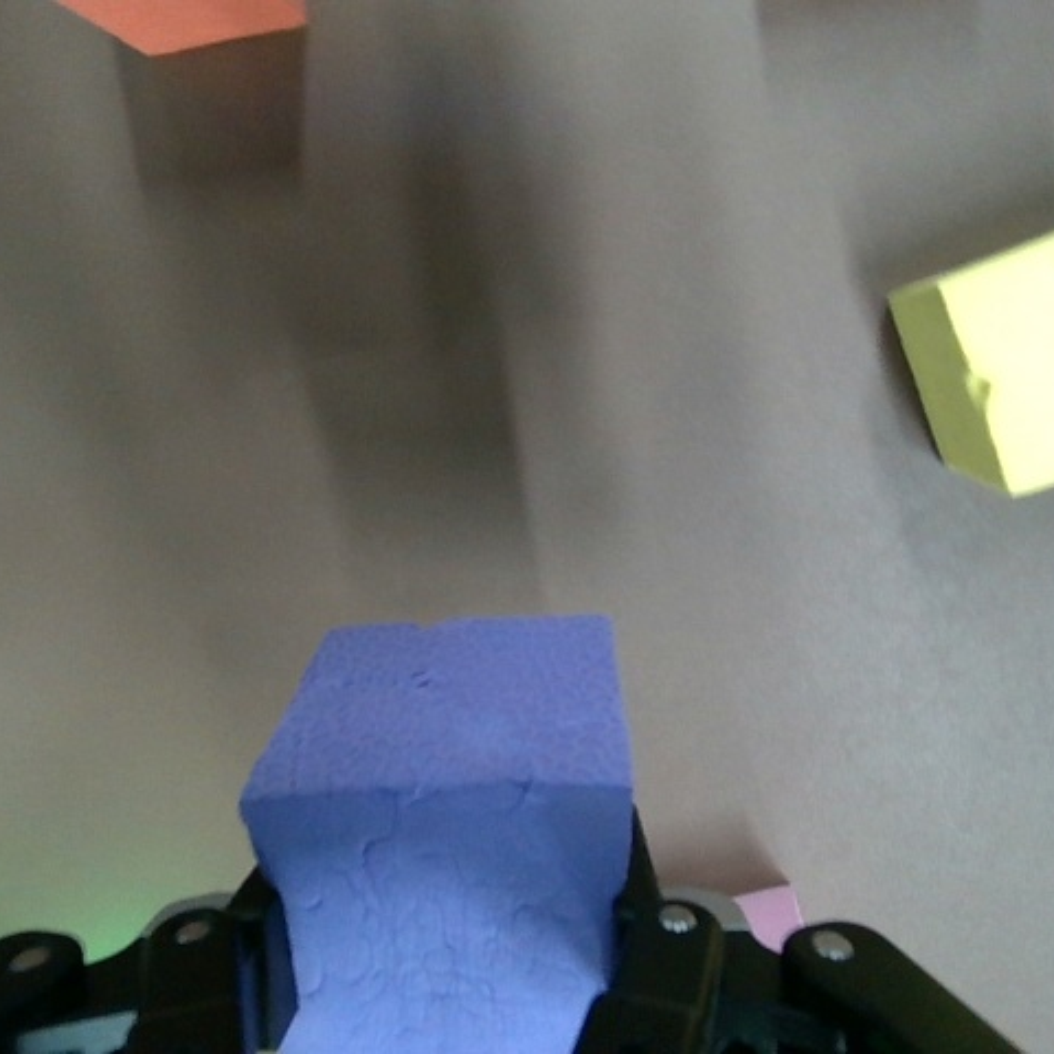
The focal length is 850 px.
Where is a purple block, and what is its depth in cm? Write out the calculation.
Pixel: (440, 791)
Edges: (251, 835), (629, 835)
Size in pixels = 629 − 251 = 378 px
Actual size ≈ 5.1 cm
Distance from the camera = focal length × actual size / size in pixels = 850 × 5.1 / 378 = 11.5 cm
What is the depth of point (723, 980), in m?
0.10
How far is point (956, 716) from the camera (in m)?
0.29
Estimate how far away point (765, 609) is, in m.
0.29
